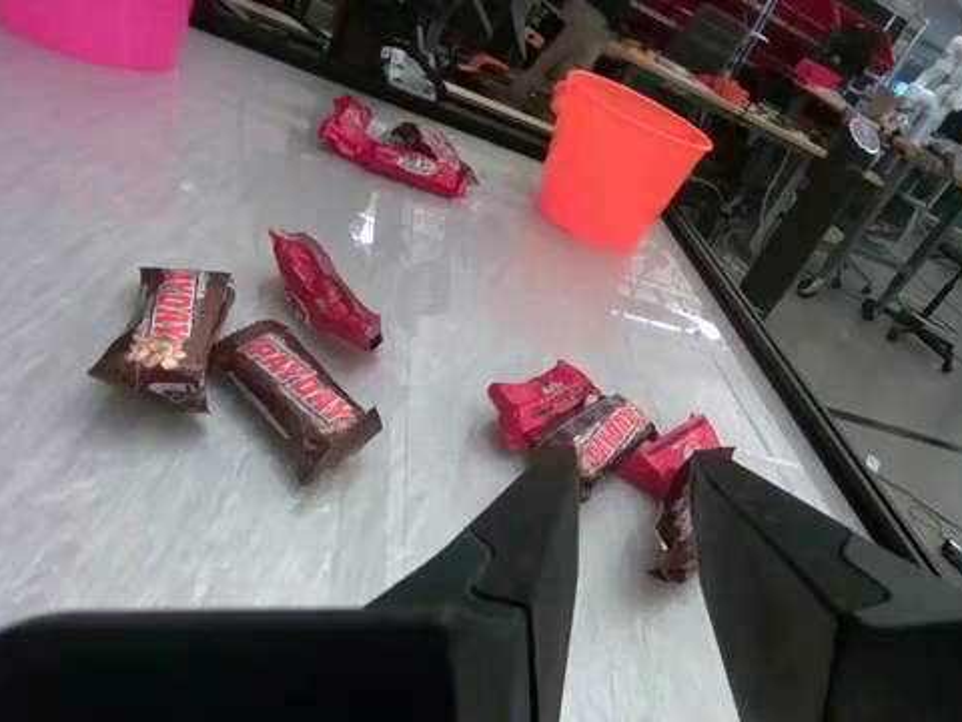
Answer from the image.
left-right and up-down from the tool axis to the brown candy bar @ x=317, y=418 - 11.4 centimeters to the left; 5.7 centimeters down.
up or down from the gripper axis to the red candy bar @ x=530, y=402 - Down.
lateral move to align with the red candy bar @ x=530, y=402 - 3.3 centimeters to the left.
